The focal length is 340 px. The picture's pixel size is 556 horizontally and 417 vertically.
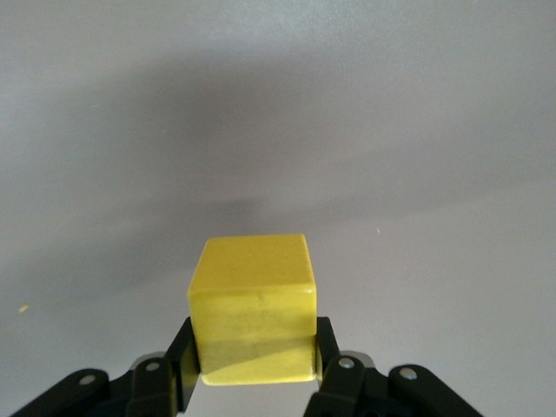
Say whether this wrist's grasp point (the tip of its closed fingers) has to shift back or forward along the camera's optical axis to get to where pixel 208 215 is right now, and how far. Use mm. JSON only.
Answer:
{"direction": "forward", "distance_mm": 99}

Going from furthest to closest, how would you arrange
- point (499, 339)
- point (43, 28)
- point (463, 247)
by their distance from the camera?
point (499, 339)
point (463, 247)
point (43, 28)

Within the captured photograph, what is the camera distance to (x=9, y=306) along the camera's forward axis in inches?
11.51

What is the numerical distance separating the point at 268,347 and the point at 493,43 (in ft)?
0.764

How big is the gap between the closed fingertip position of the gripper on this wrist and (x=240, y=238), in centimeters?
4.7

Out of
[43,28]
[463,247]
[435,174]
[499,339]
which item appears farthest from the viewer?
[499,339]

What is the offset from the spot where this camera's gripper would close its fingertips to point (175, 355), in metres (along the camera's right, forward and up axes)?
(-0.028, -0.041, 0.006)

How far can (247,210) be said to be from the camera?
262mm

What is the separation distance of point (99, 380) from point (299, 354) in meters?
0.071

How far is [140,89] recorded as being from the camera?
220mm

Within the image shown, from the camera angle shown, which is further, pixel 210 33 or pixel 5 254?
pixel 5 254

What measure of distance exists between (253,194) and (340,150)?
0.072 meters

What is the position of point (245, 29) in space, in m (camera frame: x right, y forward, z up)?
(-0.022, 0.207, 0.112)

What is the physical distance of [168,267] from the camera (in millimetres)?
282

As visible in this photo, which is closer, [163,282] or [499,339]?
[163,282]

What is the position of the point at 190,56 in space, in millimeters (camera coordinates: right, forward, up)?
(-57, 213, 97)

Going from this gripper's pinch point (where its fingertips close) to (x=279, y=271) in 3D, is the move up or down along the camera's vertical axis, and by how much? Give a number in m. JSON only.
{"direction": "up", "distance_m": 0.035}

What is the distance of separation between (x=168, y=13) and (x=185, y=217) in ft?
0.457

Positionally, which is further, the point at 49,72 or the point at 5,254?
the point at 5,254

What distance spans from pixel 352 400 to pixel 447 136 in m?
0.212

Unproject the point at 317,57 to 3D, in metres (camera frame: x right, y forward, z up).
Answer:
(0.024, 0.216, 0.098)

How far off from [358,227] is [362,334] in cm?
12.1

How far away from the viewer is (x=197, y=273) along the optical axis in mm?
138

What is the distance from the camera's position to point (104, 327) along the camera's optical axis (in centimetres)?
30.9

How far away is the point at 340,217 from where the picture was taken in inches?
10.56

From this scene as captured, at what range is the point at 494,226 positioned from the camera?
0.915 feet

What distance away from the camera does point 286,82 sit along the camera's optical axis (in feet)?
0.729
